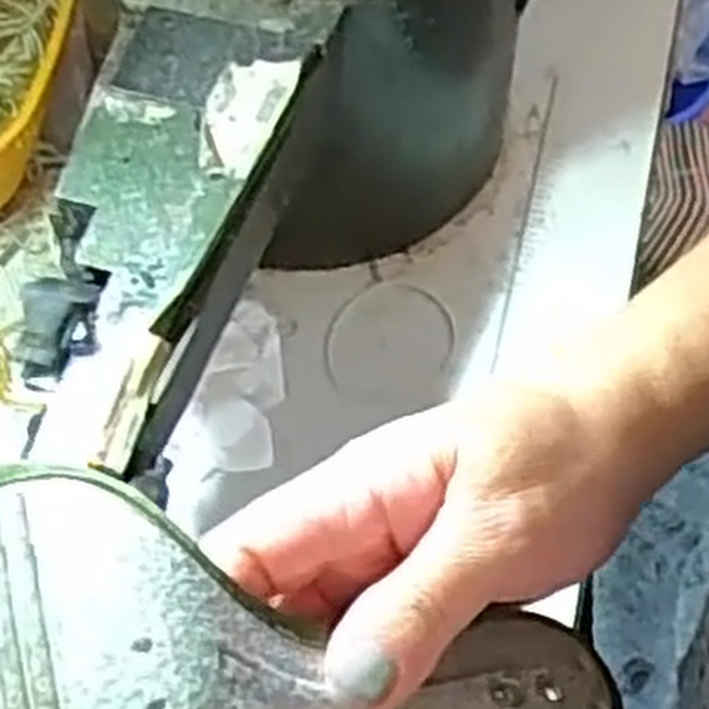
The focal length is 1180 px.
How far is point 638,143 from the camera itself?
692 millimetres

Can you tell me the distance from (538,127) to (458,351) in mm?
159

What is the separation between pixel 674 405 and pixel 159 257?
20.4cm

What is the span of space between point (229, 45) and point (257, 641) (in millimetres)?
297

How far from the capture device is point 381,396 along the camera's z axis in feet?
2.012

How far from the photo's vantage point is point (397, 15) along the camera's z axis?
505mm

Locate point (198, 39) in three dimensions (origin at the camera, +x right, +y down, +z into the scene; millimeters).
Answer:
(-62, -125, 479)

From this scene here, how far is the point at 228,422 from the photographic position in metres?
0.591

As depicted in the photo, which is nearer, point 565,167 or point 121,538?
point 121,538

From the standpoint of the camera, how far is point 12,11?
66.1 centimetres

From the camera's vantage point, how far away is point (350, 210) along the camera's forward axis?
626mm

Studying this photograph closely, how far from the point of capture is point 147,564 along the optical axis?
0.235m

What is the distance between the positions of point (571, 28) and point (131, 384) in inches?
17.74

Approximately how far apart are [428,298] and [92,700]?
0.442 metres

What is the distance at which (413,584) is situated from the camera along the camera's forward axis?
267mm

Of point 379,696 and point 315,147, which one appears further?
point 315,147

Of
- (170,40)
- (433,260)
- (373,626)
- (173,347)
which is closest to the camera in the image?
(373,626)

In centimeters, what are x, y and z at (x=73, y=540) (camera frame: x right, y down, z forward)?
(-5.6, 3.8, 23.5)

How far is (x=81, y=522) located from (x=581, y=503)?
0.387 feet

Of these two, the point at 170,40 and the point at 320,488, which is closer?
the point at 320,488

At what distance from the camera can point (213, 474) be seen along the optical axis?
0.582 m

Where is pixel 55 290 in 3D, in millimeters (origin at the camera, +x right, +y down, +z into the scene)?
(-106, -22, 422)

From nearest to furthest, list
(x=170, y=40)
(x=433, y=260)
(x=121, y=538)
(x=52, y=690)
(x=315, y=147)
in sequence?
(x=52, y=690)
(x=121, y=538)
(x=170, y=40)
(x=315, y=147)
(x=433, y=260)
